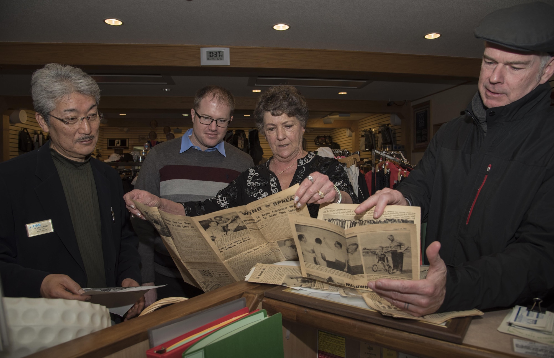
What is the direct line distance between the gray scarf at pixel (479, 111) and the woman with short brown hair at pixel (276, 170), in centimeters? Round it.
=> About 62 cm.
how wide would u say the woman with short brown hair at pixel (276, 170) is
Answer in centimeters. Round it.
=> I'd put it at 40 cm.
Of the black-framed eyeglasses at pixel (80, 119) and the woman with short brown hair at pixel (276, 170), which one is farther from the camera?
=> My answer is the woman with short brown hair.
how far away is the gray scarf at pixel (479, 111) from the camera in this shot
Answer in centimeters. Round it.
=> 96 cm or so.
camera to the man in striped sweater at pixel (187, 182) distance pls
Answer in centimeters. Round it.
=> Maybe 151 cm.
